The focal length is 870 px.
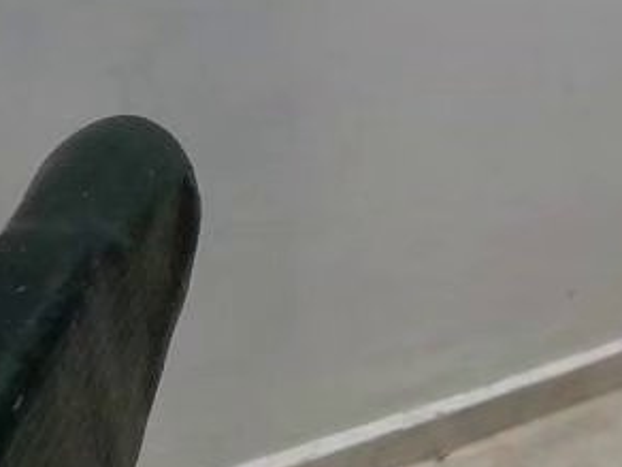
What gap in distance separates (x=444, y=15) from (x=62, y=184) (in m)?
0.548

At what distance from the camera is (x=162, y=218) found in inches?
3.57

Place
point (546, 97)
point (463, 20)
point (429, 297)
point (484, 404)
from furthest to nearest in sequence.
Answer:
point (484, 404)
point (429, 297)
point (546, 97)
point (463, 20)

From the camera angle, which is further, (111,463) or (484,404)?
(484,404)

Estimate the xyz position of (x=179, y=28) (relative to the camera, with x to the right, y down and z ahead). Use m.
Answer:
(-0.084, -0.132, 0.560)

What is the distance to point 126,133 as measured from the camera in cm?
9.8

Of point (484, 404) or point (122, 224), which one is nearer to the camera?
point (122, 224)

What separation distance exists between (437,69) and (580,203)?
0.254 metres

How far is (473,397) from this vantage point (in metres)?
0.956

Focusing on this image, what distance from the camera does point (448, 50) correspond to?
0.623m

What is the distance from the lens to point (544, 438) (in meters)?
1.028

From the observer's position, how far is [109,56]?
0.557 metres

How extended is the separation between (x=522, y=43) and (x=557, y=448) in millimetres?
560

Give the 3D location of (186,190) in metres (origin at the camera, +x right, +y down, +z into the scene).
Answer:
(-0.014, -0.005, 0.099)

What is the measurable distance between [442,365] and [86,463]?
2.770 ft

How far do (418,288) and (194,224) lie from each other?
713 mm

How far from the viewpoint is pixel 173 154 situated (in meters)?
0.098

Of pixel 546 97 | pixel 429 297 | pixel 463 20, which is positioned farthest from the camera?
pixel 429 297

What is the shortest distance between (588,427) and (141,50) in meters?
0.737

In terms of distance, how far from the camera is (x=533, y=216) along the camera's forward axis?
0.794 m

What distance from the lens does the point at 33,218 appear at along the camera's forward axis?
81 mm

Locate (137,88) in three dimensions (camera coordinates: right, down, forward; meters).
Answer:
(-0.113, -0.096, 0.578)

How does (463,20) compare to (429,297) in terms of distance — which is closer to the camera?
(463,20)
